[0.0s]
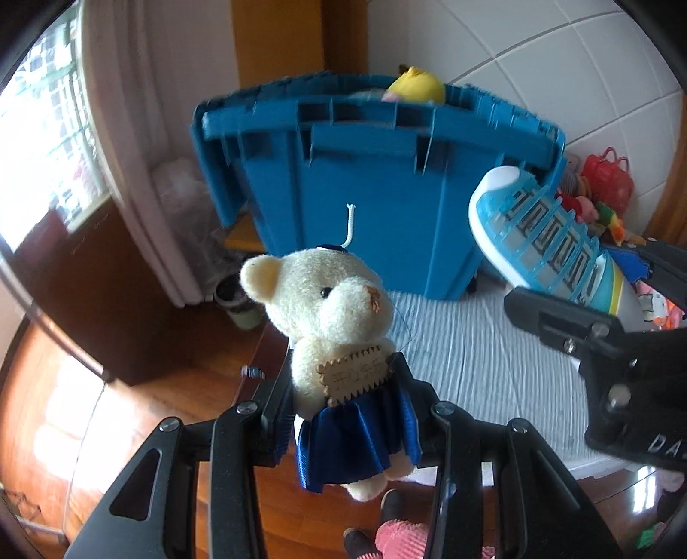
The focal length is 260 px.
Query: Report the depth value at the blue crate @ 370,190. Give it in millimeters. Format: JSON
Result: {"result_mm": 277}
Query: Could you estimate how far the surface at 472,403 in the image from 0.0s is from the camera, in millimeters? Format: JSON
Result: {"result_mm": 295}
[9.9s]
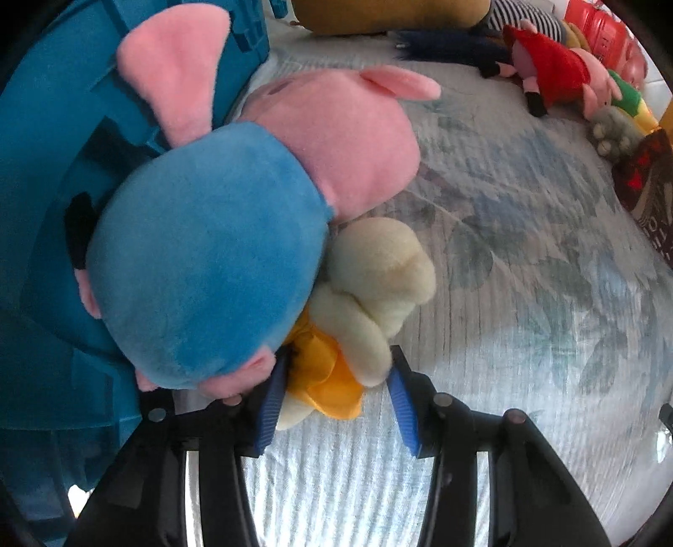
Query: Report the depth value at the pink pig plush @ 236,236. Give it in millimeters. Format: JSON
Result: {"result_mm": 73}
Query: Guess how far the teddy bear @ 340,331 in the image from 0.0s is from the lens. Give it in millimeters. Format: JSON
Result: {"result_mm": 87}
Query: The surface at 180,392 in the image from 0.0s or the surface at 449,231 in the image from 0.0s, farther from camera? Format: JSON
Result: {"result": "surface at 180,392 in the image from 0.0s"}
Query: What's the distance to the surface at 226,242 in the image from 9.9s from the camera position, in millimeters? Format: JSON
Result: {"result_mm": 71}
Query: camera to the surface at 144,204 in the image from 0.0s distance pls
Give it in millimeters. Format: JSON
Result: {"result_mm": 849}
